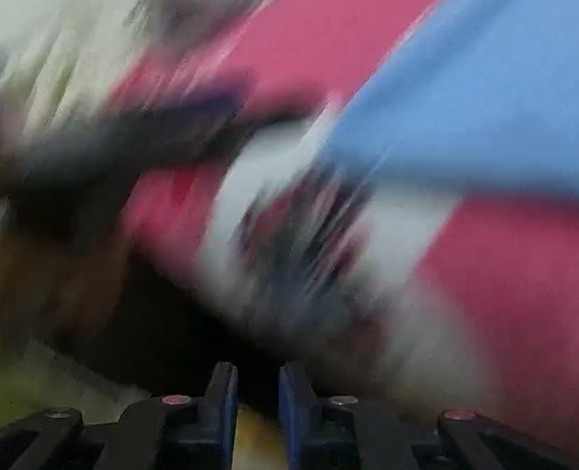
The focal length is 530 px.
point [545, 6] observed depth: 8 inches
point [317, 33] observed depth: 17 inches
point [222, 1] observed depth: 27 inches
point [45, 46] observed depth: 40 inches
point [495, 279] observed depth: 6 inches
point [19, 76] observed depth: 40 inches
